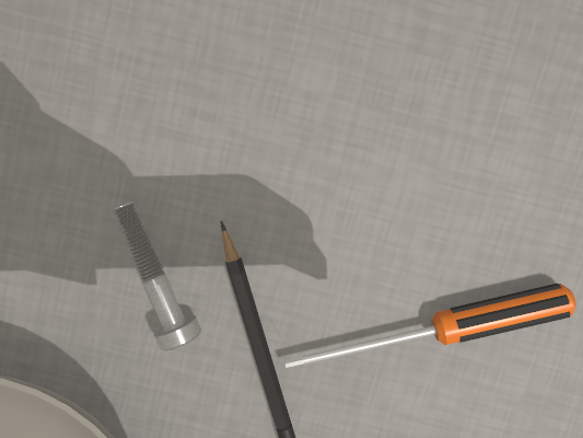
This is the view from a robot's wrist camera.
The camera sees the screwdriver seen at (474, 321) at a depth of twenty-five centimetres.
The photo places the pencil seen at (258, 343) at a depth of twenty-six centimetres.
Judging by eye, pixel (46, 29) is twenty-five centimetres from the camera.
